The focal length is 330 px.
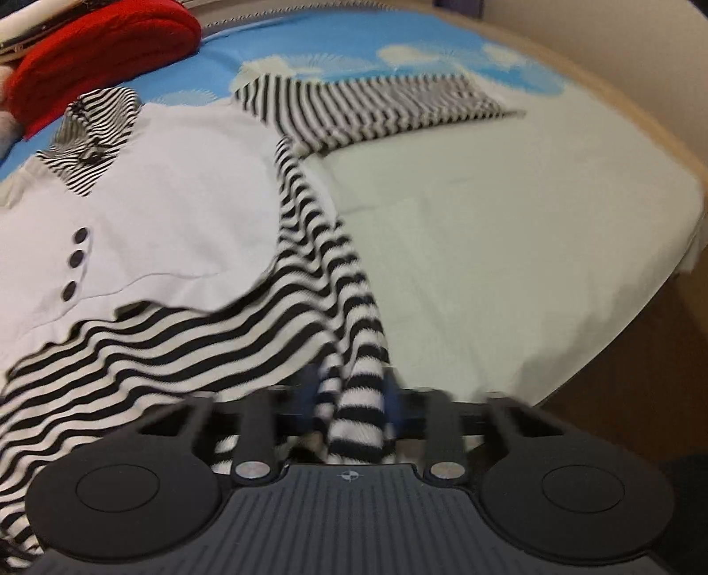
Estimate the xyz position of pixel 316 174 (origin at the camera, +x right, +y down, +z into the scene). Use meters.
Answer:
(-0.032, -0.110, 0.282)

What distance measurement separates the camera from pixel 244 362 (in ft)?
0.581

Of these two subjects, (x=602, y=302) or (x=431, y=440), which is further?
(x=602, y=302)

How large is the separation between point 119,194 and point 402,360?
0.331 m

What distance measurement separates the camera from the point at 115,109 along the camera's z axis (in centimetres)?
37.8

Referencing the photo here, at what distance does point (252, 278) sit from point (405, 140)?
0.229 metres

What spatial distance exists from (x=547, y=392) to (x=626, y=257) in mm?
188

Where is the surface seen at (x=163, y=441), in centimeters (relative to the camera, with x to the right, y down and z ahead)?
(-4.2, 3.2, 6.0)

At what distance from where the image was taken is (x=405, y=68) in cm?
47.7

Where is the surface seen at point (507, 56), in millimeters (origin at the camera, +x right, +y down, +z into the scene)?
(388, -602, 599)

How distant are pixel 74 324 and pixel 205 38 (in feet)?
3.219

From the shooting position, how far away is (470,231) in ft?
0.811

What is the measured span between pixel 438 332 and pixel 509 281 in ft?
0.239

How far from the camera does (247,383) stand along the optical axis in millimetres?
169

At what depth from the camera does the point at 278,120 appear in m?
0.339

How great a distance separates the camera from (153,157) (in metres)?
0.324

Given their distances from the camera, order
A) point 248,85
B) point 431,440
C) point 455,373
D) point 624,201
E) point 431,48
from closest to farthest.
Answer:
point 431,440 → point 455,373 → point 624,201 → point 248,85 → point 431,48

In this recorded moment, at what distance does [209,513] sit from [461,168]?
32.9 cm

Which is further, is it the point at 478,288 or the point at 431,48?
the point at 431,48

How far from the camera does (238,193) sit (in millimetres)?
267

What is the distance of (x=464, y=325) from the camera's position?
0.201 metres

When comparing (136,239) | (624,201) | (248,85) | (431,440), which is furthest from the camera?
(248,85)

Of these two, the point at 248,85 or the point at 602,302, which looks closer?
the point at 602,302
